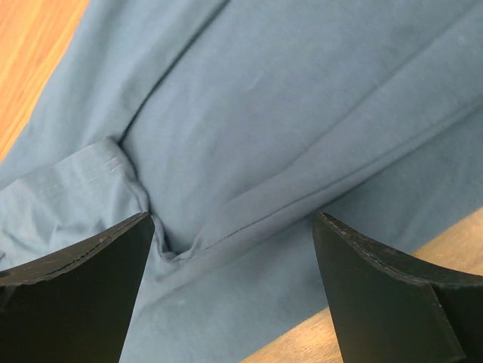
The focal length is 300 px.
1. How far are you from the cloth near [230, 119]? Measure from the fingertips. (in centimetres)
Around 6.8 centimetres to the cloth near [230, 119].
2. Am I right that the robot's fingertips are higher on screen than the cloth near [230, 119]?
No.
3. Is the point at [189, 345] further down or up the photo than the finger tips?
The point at [189, 345] is further down in the photo.
